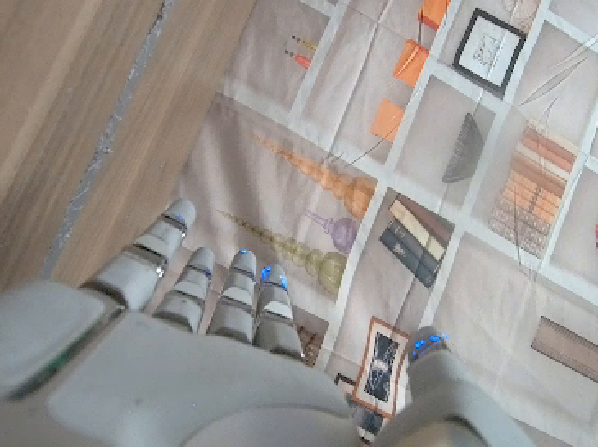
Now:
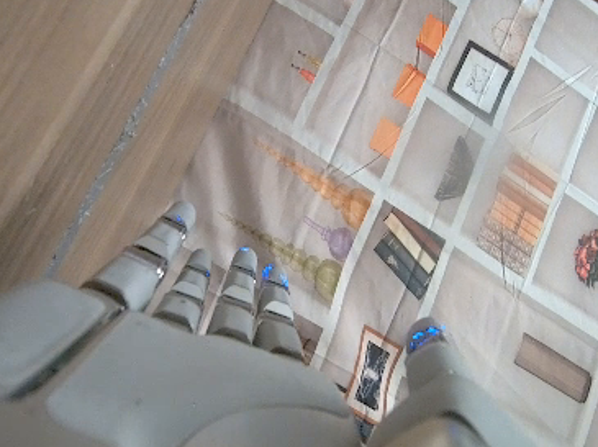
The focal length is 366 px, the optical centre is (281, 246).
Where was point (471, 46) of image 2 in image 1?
[478, 14]
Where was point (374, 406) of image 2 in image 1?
[384, 398]
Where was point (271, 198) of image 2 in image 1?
[270, 193]
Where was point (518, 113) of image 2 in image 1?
[532, 83]
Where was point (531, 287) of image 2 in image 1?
[549, 268]
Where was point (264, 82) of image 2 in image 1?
[258, 72]
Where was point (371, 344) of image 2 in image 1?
[379, 335]
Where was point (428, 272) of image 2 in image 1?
[437, 259]
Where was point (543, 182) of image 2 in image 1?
[560, 156]
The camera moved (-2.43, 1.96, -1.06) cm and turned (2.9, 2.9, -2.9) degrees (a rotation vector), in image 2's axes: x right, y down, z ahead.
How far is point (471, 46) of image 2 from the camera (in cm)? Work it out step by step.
Same point in image 1: (478, 14)
Lens distortion: small, but non-square pixels can throw off triangulation
Depth by eye ≈ 61.5 cm
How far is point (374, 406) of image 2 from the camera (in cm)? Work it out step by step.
Same point in image 1: (384, 398)
Lens distortion: small, but non-square pixels can throw off triangulation
Depth by eye ≈ 53.7 cm
